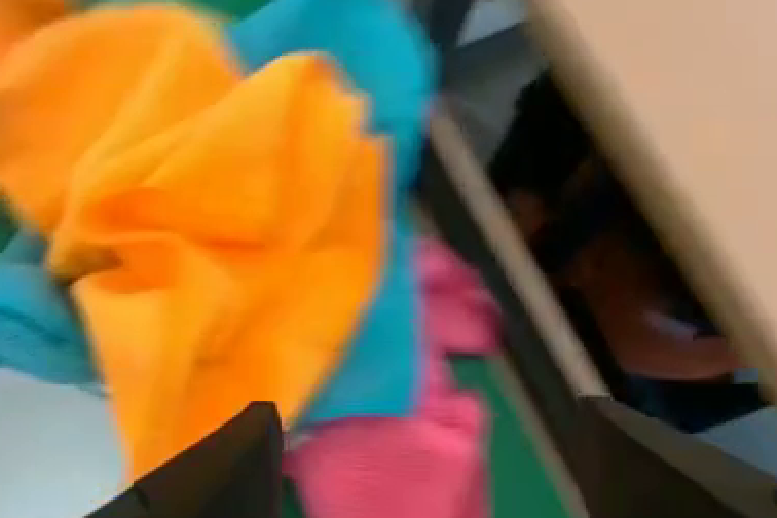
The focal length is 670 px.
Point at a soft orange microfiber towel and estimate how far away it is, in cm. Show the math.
Position in the image: (192, 173)
Edge pixels: (26, 223), (330, 65)
Apparent size = √((330 - 26)² + (223 - 65)²) = 343 px
True size ≈ 13.1 cm
Depth = focal length × true size / apparent size = 670 × 13.1 / 343 = 25.6 cm
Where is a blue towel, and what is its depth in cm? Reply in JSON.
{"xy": [5, 323], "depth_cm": 21.2}
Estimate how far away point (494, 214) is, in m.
0.334
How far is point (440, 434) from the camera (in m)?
0.262
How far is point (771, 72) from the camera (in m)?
0.368
